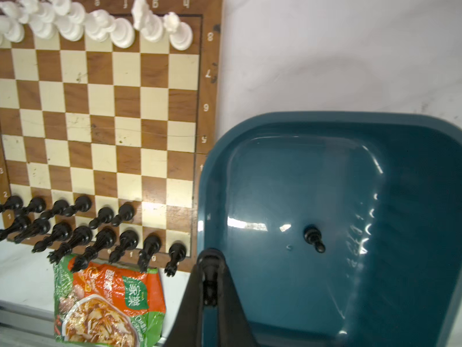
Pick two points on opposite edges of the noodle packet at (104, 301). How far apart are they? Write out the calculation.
Physical size ≈ 13.6 cm
Opposite edges: (54, 297), (164, 306)
Size in pixels = √((164 - 54)² + (306 - 297)²) = 110 px
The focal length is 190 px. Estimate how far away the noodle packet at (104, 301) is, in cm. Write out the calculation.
Depth = focal length · physical size / size in pixels = 190 · 13.6 / 110 = 23.5 cm
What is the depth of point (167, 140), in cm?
17.7
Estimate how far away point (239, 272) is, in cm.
20.8
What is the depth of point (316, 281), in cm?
19.8
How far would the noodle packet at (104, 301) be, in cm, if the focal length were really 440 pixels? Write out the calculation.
Depth = focal length · physical size / size in pixels = 440 · 13.6 / 110 = 54.4 cm
